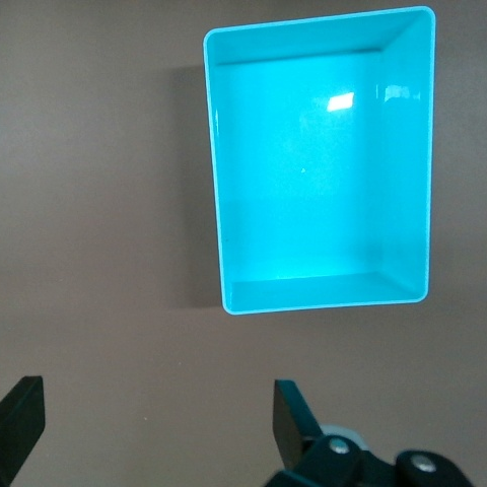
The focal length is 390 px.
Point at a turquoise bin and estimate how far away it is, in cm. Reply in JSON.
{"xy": [322, 101], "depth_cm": 51.5}
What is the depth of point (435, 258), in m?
0.55
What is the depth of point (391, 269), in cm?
52.5
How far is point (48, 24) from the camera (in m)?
0.51
